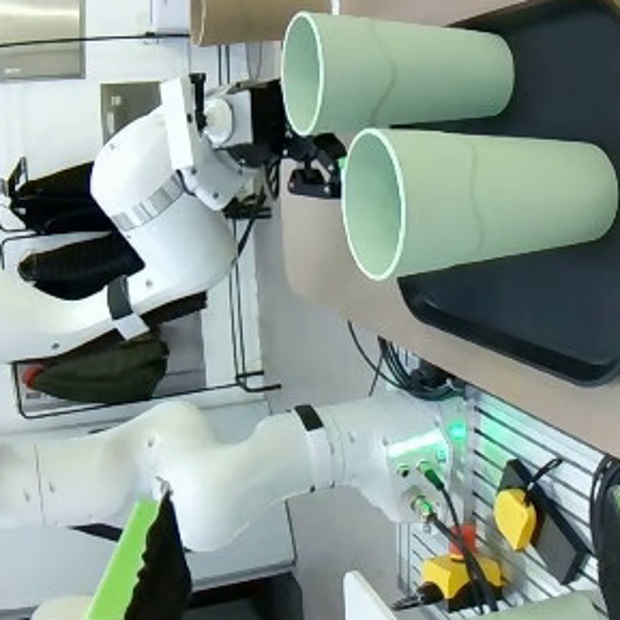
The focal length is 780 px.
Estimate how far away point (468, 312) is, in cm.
67.3
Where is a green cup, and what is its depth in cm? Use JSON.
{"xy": [434, 198], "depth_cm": 41.0}
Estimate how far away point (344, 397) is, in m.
3.302
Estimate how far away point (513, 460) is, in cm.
88.2
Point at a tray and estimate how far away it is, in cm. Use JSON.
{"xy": [552, 310], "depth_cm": 56.0}
